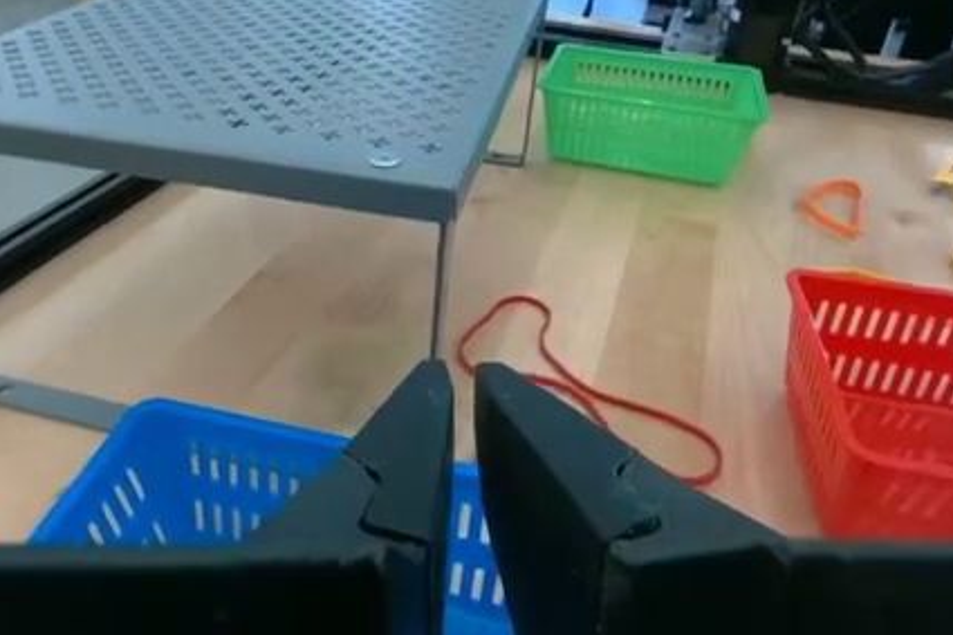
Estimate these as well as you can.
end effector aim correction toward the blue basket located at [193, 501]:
0.079 m to the left and 0.104 m down
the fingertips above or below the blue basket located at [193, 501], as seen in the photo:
above
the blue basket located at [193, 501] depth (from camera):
0.243 m
